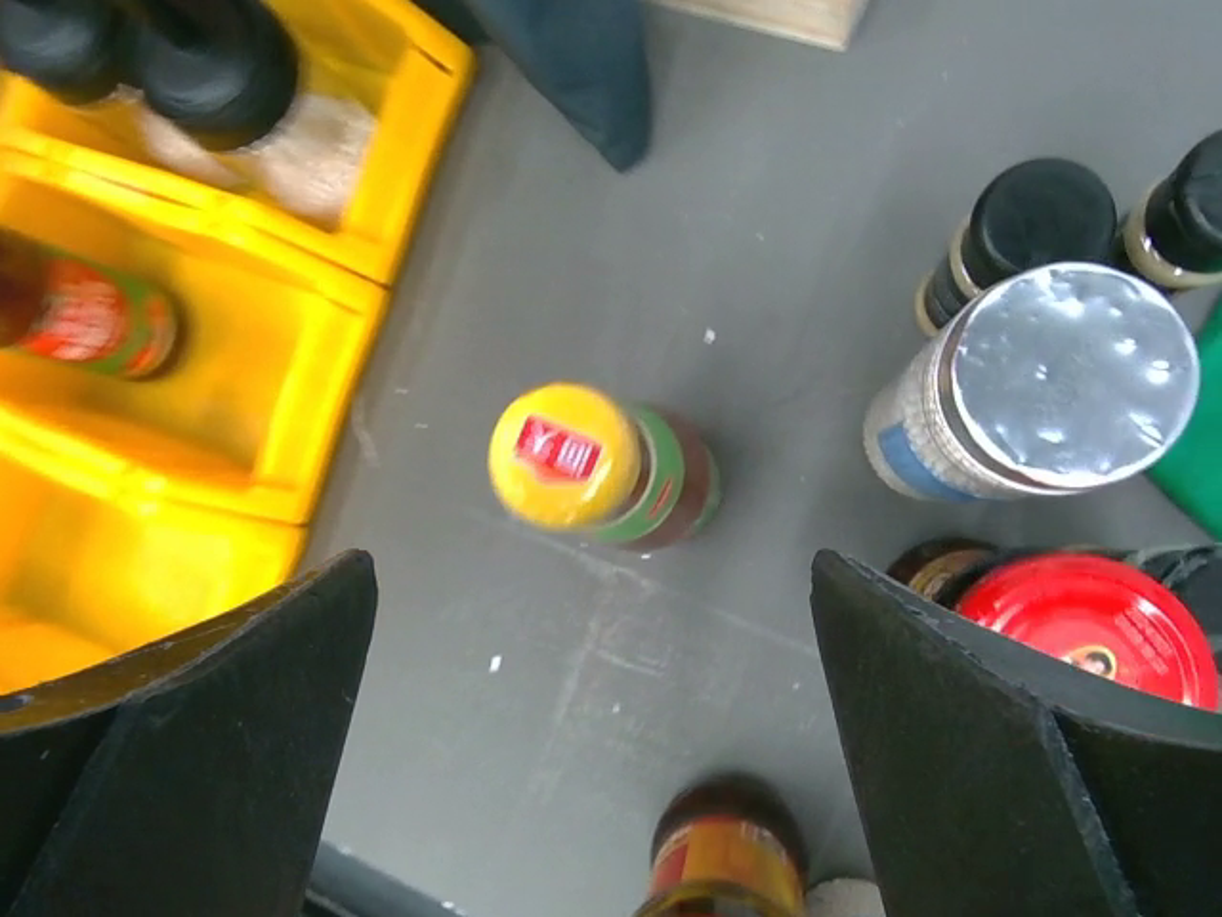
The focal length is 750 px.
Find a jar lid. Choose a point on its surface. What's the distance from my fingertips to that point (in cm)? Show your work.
Where the fingertips would meet: pixel (591, 566), depth: about 14.9 cm
Jar lid: pixel (566, 447), depth: about 16.4 cm
Ahead = object depth - fingertip depth = 16.4 - 14.9 = 1.5 cm
Right of the fingertips: about -0.6 cm
Down from the fingertips: about -2.4 cm
Distance = sqrt(ahead^2 + right^2 + down^2) = sqrt(1.5^2 + (-0.6)^2 + (-2.4)^2) = 2.9 cm
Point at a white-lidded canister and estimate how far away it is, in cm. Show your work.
Position in the image: (1058, 386)
Edge pixels: (1022, 274), (1038, 493)
Apparent span = sqrt((1038 - 1022)^2 + (493 - 274)^2) = 220 px
Real span: about 5.5 cm
Depth = focal length * real span / apparent span = 750 * 5.5 / 220 = 18.8 cm
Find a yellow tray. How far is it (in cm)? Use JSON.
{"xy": [396, 58], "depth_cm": 36.1}
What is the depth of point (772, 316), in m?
0.346
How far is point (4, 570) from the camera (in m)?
0.407
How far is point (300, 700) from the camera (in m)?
0.114
